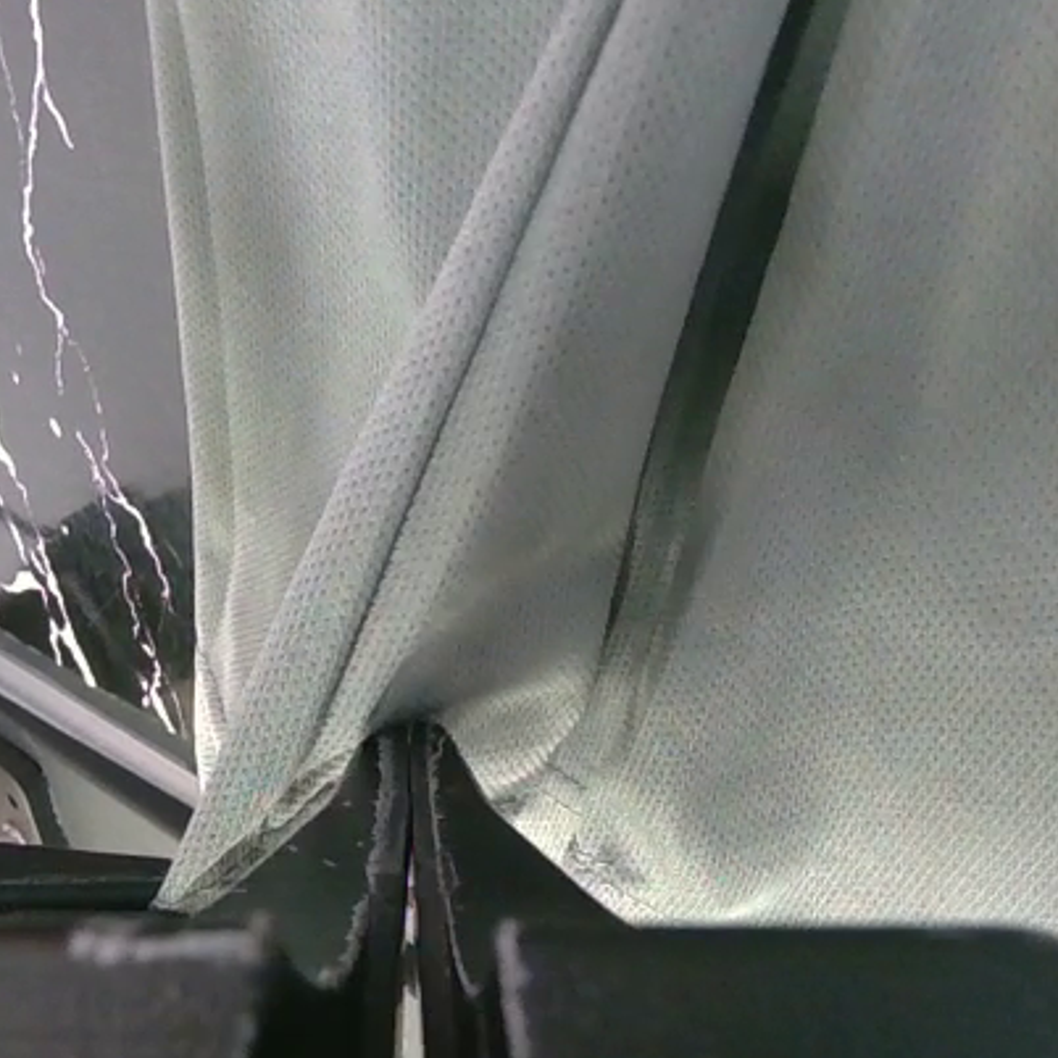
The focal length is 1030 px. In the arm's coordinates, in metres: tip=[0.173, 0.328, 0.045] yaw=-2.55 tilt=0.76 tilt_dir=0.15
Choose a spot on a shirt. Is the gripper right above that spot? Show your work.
Shirt: at (938, 367)
Where the gripper would land: (543, 646)
Gap right in the picture ≈ 0.049 m
Gap up in the picture ≈ 0.059 m
Picture right, in the arm's axes = (cos(yaw), sin(yaw)) = (cos(-2.55), sin(-2.55)) = (-0.830, -0.558)
Picture up, in the arm's axes = (-sin(yaw), cos(yaw)) = (0.558, -0.830)
Move = gap right × picture right + gap up × picture up = 0.049 × (-0.830, -0.558) + 0.059 × (0.558, -0.830) = (-0.008, -0.076) m
New position = tip + move = (0.173, 0.328) + (-0.008, -0.076) = (0.165, 0.252) m
Length of the move = √((-0.008)² + (-0.076)²) = 0.076 m
Lined up (within 0.02 m)? 0.076 ≥ 0.02, so no
